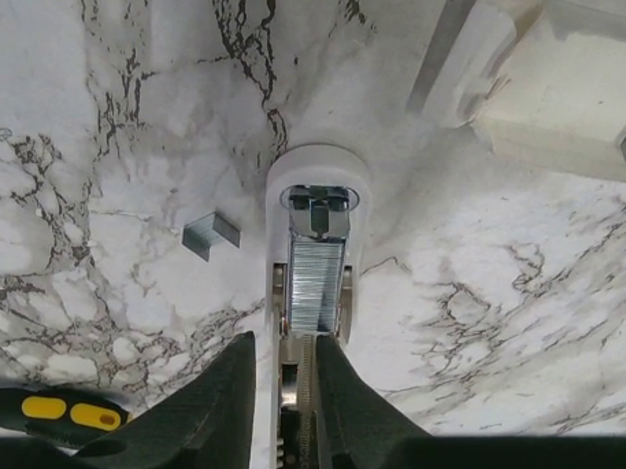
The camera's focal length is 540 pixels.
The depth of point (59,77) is 119 millimetres.
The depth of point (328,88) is 121 millimetres.
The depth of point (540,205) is 152 millimetres.
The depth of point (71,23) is 109 millimetres.
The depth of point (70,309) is 195 millimetres.
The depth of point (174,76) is 119 millimetres.
